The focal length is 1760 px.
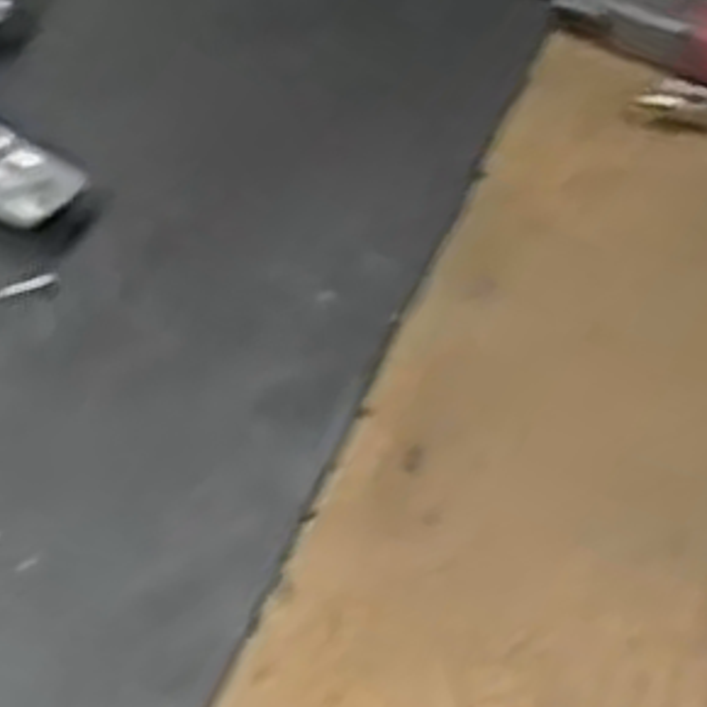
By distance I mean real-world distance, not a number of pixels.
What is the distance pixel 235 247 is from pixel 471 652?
0.179 meters

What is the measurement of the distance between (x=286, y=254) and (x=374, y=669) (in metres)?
0.167

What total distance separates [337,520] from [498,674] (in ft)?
0.243

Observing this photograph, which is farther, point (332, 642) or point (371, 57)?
point (371, 57)

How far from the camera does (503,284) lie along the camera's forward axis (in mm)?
667

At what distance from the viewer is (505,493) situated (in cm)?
61.3

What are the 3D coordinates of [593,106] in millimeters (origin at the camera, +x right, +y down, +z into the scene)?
(97, -100, 709)

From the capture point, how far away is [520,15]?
739 millimetres

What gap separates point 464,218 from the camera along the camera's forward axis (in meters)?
0.693

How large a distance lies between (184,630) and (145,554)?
32 millimetres

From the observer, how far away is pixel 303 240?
66.9 cm

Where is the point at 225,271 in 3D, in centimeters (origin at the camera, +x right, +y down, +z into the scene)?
(-4.8, -3.1, 65.7)

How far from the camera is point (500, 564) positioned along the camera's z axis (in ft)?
1.960

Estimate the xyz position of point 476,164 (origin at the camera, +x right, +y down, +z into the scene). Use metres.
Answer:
(0.049, -0.076, 0.705)

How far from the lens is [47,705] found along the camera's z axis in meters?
0.565

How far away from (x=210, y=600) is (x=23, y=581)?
0.207 feet

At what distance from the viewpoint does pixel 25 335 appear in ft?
2.123

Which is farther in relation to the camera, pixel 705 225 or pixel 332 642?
pixel 705 225

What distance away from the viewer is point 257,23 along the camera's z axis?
728 mm

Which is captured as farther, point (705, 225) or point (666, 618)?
point (705, 225)
